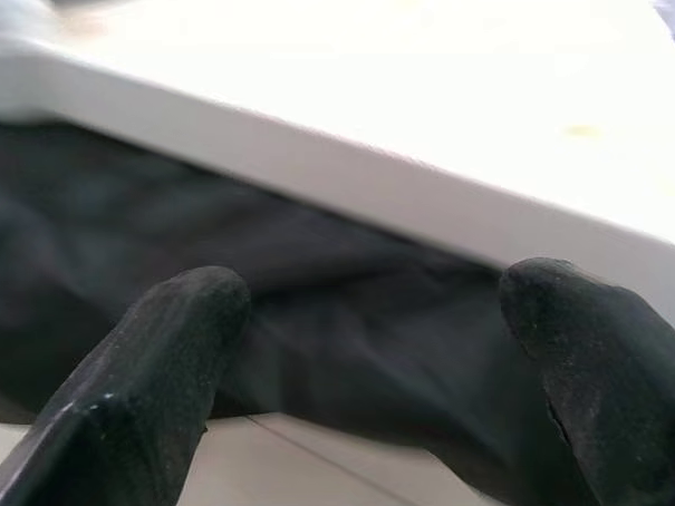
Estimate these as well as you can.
Tell me the distance between the camera and the spot at pixel 551,300. I need it in centimeters.
8.4 cm
Please report the distance between the lens and the spot at pixel 465,152. I need it in centimeters.
18.0 cm
From the camera, how far is the spot at pixel 430,201? I need it in centimeters.
16.1 cm
Give the 3D distance separating the spot at pixel 317,241 and the spot at pixel 556,312. I need it in centimeters.
10.7 cm
Does the camera see the spot at pixel 556,312 from a shorter distance than the spot at pixel 317,241? True or false?
True
what's the real distance the spot at pixel 378,215 to the spot at pixel 430,201
I need it in centimeters.
2.2 cm
